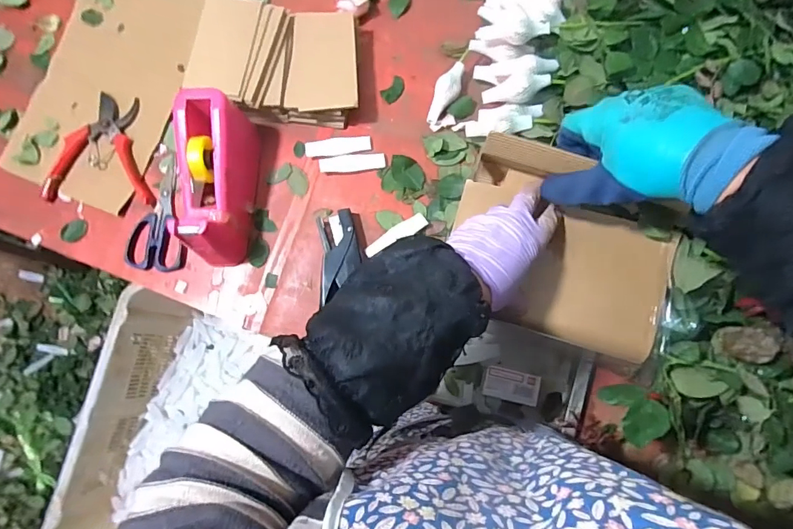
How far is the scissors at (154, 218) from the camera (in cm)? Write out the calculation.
Edge pixels: (171, 153), (171, 271)
Real size across the line of sight ≈ 16.5 cm
Size in pixels = 271 − 153 = 118 px
Focal length ≈ 440 px
Distance from the camera = focal length × real size ÷ size in pixels = 440 × 16.5 ÷ 118 = 61.5 cm
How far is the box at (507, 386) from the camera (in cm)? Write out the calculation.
Edge pixels: (483, 378), (539, 392)
Real size across the line of sight ≈ 7.1 cm
Size in pixels = √((539 − 483)² + (392 − 378)²) = 58 px
Distance from the camera = focal length × real size ÷ size in pixels = 440 × 7.1 ÷ 58 = 53.9 cm
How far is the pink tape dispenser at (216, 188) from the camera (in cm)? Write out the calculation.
Edge pixels: (217, 89), (213, 266)
Real size across the line of sight ≈ 22.7 cm
Size in pixels = √((217 − 213)² + (266 − 89)²) = 177 px
Distance from the camera = focal length × real size ÷ size in pixels = 440 × 22.7 ÷ 177 = 56.4 cm
